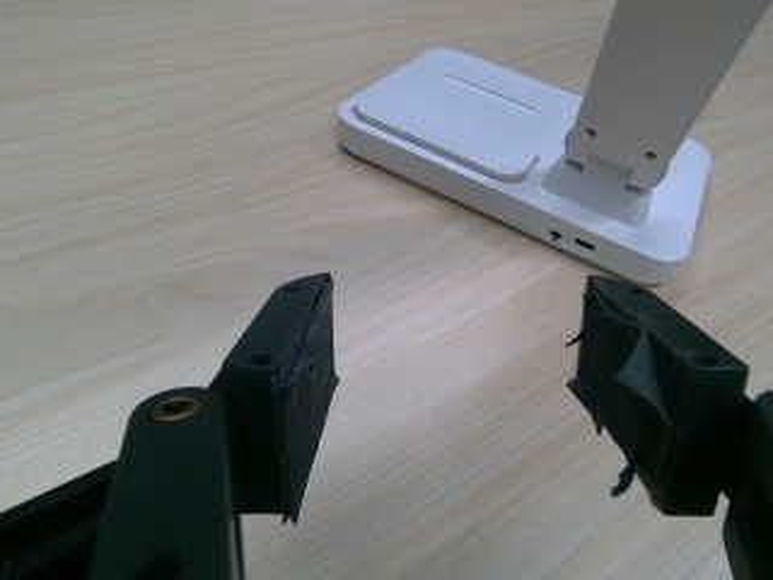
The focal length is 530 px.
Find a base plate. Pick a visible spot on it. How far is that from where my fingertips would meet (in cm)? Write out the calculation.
Where the fingertips would meet: at (460, 324), depth ≈ 11.4 cm
Base plate: at (455, 122), depth ≈ 25.2 cm
Forward = object depth - fingertip depth = 25.2 - 11.4 = 13.8 cm
Right of the fingertips ≈ 1.0 cm
Down from the fingertips ≈ -8.8 cm
Distance = √(forward² + right² + down²) = √(13.8² + 1.0² + (-8.8)²) = 16.4 cm
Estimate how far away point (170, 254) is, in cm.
20.0
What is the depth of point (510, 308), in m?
0.204
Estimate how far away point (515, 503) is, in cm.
15.4
